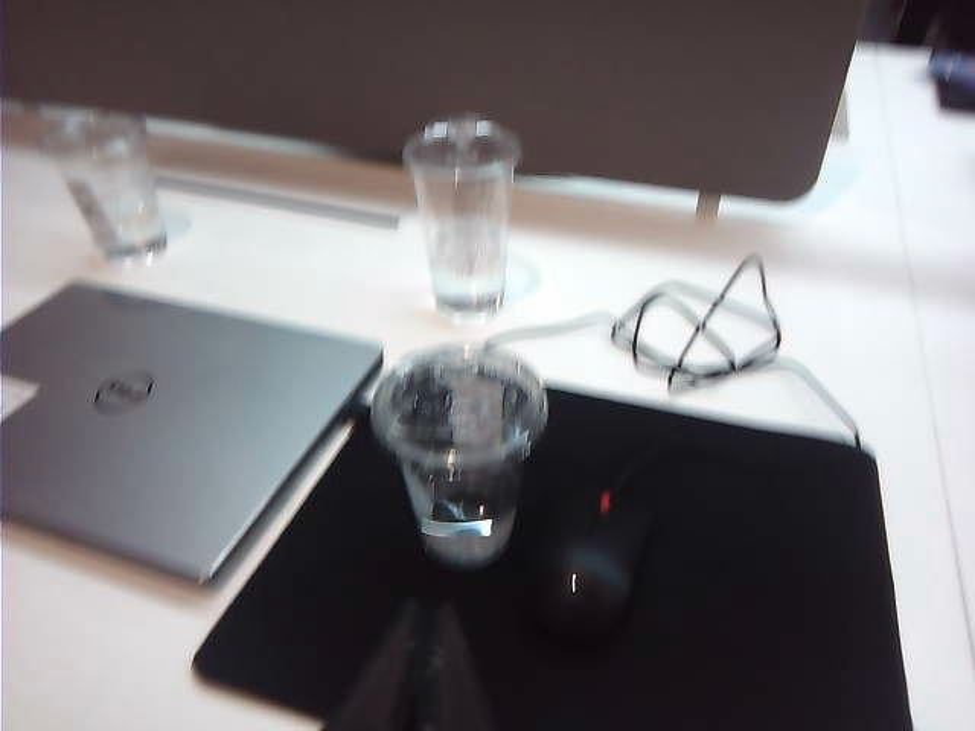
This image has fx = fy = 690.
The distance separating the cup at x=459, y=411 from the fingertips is eleven inches.
